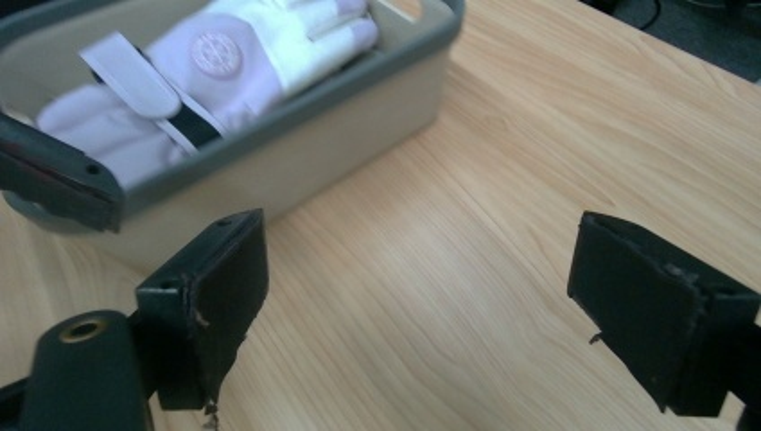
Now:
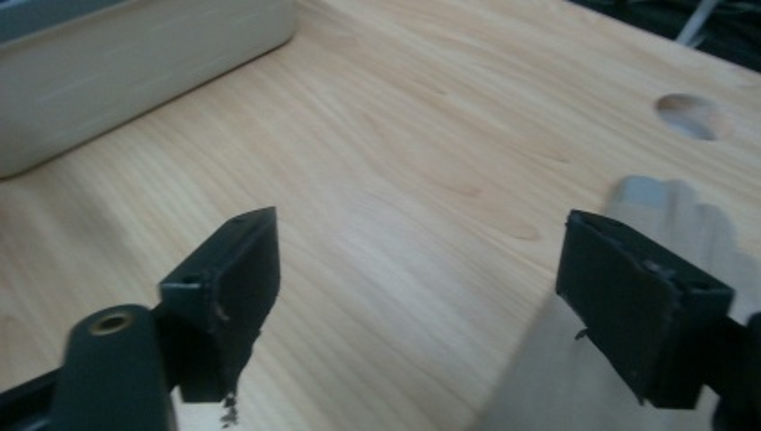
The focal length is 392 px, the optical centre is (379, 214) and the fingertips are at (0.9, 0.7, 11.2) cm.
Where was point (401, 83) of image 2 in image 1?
[562, 187]
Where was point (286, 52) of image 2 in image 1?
[432, 135]
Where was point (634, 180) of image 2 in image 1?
out of view
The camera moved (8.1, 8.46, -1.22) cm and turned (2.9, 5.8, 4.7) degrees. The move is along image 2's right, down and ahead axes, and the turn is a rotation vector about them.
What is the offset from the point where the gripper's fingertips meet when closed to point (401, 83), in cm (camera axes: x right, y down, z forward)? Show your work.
Same point in image 1: (562, 187)
Lens distortion: small
Corrected for the turn = (562, 187) rotated by (-2.9, -5.8, -4.7) degrees = (513, 195)
Disparity in x = 513 - 401 = 112 px
Pixels from centre = 513 - 379 = 134 px
Depth = (focal length * move right - pixels from centre * move ahead) / disparity = (392 * 8.1 - 134 * (-1.22)) / 112 = (3175.2 - (-163.48)) / 112 = 3338.68 / 112 = 29.8 cm
Right of the camera = (x - centre x) * depth / focal length = (401 - 379) * 29.8 / 392 = 1.7 cm
Down from the camera = (y - centre y) * depth / focal length = (83 - 214) * 29.8 / 392 = -10.0 cm
Offset = (right, down, depth) - fingertips = (1.7, -10.0, 29.8) - (0.9, 0.7, 11.2) = (0.8, -10.7, 18.6) cm
Would closing now pinch that exact spot? no
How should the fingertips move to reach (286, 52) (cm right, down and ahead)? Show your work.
Same point in image 1: (432, 135)
Lens distortion: small
Corrected for the turn = (432, 135) rotated by (-2.9, -5.8, -4.7) degrees = (386, 154)
Disparity in y = 154 - 52 = 102 px
Pixels from centre = 154 - 214 = -60 px
Depth = (focal length * move down - pixels from centre * move ahead) / disparity = (392 * 8.46 - (-60) * (-1.22)) / 102 = (3316.32 - 73.2) / 102 = 3243.12 / 102 = 31.8 cm
Right of the camera: about -7.7 cm
Down from the camera: about -13.3 cm
Offset = (right, down, depth) - fingertips = (-7.7, -13.3, 31.8) - (0.9, 0.7, 11.2) = (-8.6, -14.0, 20.6) cm
Would closing now pinch that exact spot? no
